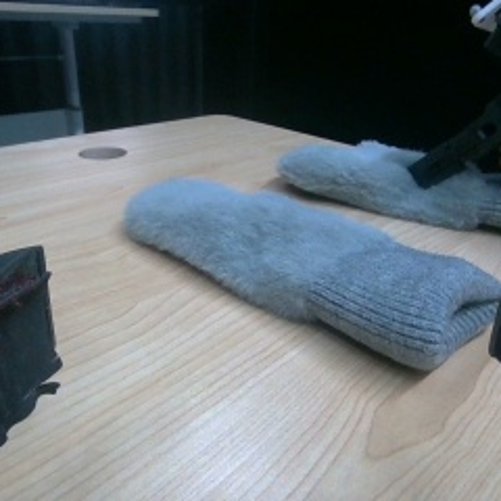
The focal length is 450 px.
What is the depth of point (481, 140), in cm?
29.7
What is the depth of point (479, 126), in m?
0.295
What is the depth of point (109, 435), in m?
0.160
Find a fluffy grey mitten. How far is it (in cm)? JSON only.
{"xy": [305, 261], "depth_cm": 23.0}
